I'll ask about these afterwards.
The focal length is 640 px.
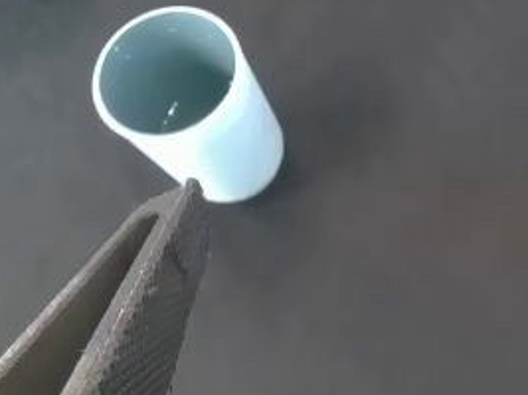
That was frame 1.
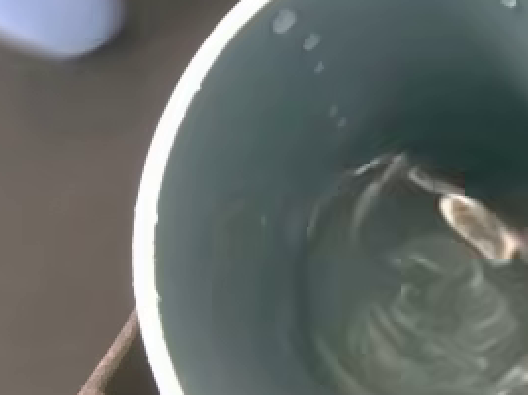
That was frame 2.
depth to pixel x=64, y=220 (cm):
37.8
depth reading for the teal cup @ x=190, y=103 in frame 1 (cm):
38.4
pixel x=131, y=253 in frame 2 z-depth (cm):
35.9
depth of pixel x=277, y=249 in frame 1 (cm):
37.1
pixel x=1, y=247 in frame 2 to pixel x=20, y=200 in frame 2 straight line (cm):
2.8
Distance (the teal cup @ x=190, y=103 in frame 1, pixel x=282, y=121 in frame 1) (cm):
5.5
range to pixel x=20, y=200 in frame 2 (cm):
39.3
